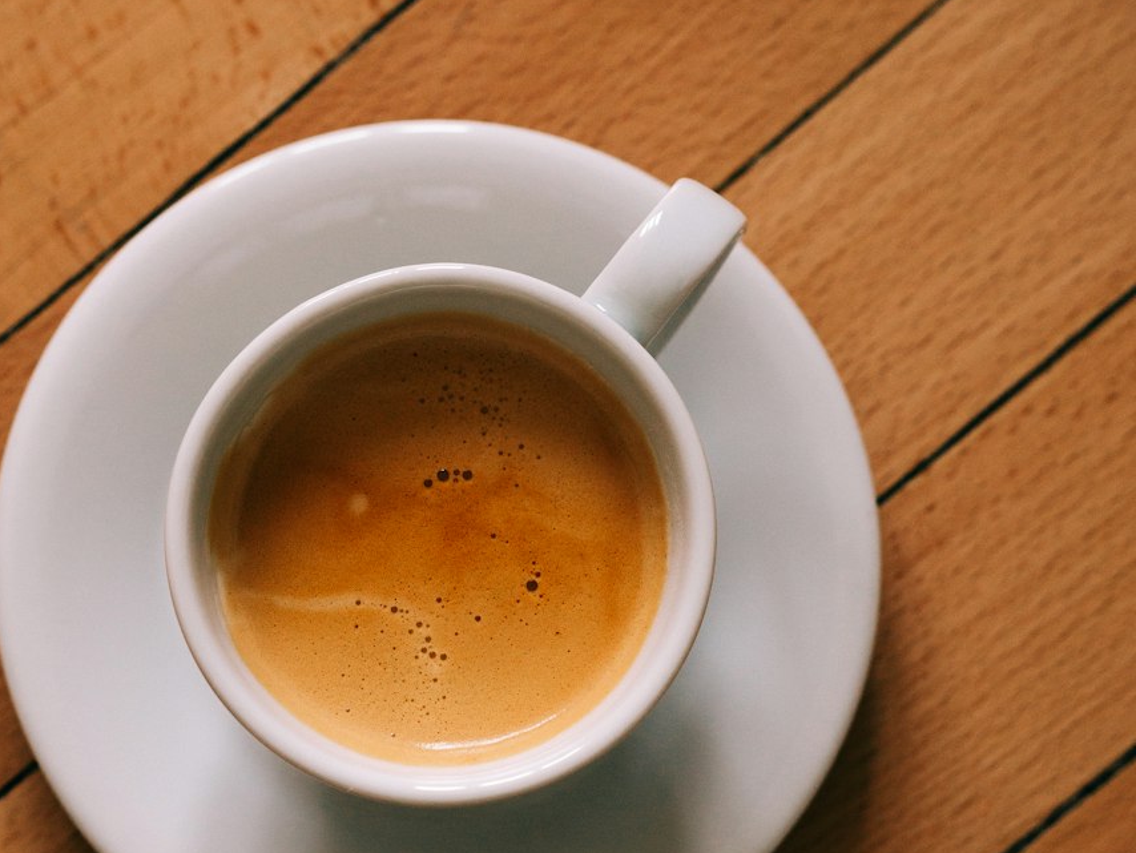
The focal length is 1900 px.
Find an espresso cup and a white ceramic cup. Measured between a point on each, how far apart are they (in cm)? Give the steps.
Espresso cup: at (454, 516), depth ≈ 25.3 cm
White ceramic cup: at (585, 334), depth ≈ 23.2 cm
Offset across the image ≈ 2.8 cm
Depth offset = 25.3 - 23.2 = 2.1 cm
Straight-line distance = sqrt(offset across the image^2 + depth offset^2) = sqrt(2.8^2 + 2.1^2) = 3.5 cm
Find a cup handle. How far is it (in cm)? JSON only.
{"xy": [667, 262], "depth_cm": 22.9}
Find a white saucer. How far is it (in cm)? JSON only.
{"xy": [358, 848], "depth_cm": 25.9}
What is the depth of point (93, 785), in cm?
25.7
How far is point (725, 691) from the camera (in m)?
0.259
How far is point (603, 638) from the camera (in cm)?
25.2
